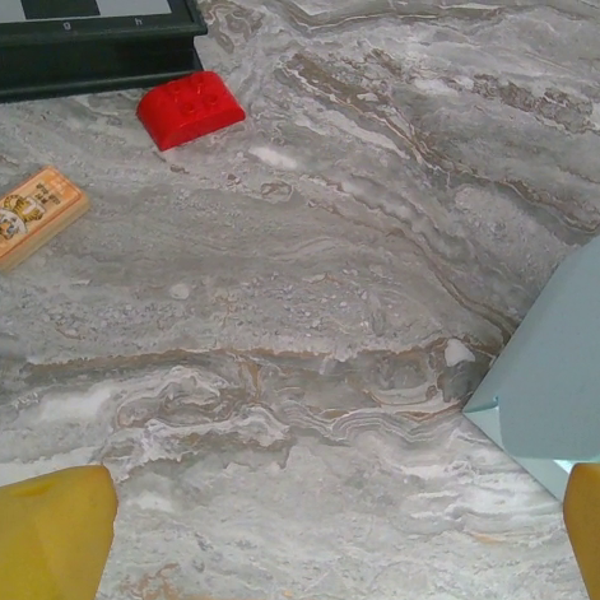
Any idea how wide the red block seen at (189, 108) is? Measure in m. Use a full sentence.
The width of the red block seen at (189, 108) is 0.037 metres.
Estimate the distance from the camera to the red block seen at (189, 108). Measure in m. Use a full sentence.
The red block seen at (189, 108) lies at roughly 0.313 metres from the camera.
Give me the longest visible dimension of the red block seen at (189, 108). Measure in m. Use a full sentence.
Physically, the red block seen at (189, 108) is about 0.060 metres in length.
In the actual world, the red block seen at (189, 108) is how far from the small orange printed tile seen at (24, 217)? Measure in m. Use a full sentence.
The estimated distance from the small orange printed tile seen at (24, 217) to the red block seen at (189, 108) is 0.117 metres.
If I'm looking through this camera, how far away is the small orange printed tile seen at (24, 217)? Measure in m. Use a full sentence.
The range from the camera to the small orange printed tile seen at (24, 217) is 0.269 metres.
